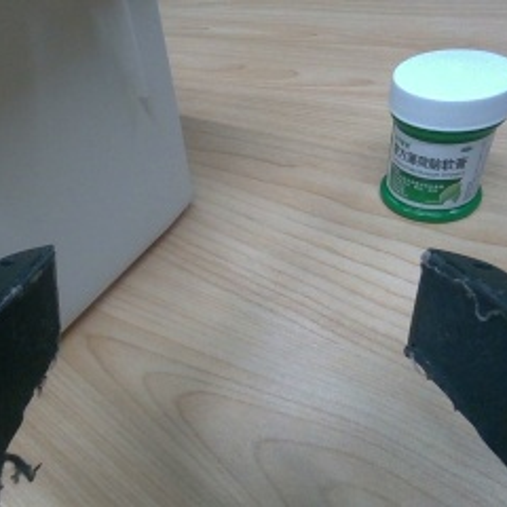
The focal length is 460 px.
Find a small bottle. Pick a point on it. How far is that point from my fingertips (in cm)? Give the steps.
Where the fingertips would meet: at (225, 279), depth ≈ 11.2 cm
Small bottle: at (455, 85), depth ≈ 15.7 cm
Ahead = object depth - fingertip depth = 15.7 - 11.2 = 4.5 cm
Right of the fingertips ≈ 8.3 cm
Down from the fingertips ≈ -6.4 cm
Distance = √(ahead² + right² + down²) = √(4.5² + 8.3² + (-6.4)²) = 11.4 cm
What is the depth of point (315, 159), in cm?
23.3
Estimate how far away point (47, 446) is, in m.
0.147
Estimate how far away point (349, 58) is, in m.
0.306
